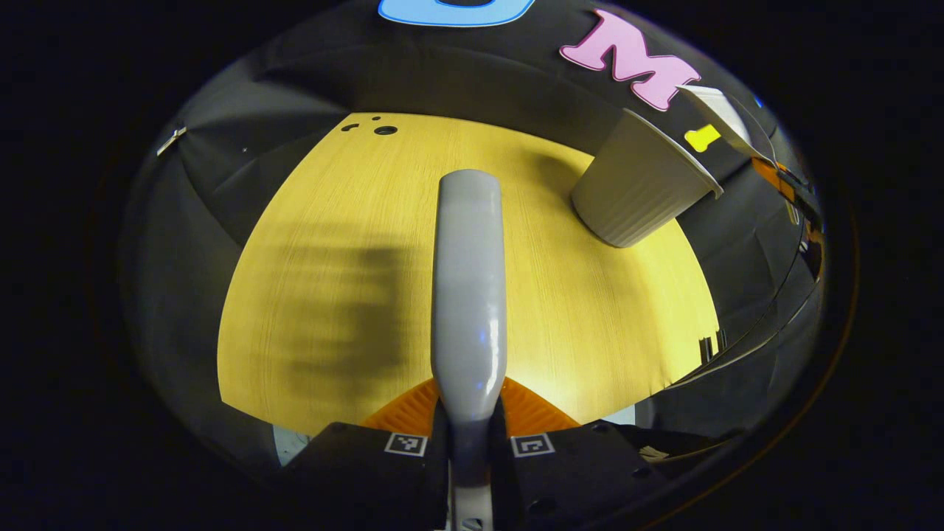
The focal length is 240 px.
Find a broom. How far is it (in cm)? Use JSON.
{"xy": [469, 281], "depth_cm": 10.2}
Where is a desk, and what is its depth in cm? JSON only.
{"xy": [354, 221], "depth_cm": 22.2}
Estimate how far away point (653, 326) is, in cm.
25.4
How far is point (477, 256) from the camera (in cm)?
10.6
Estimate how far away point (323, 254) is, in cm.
19.6
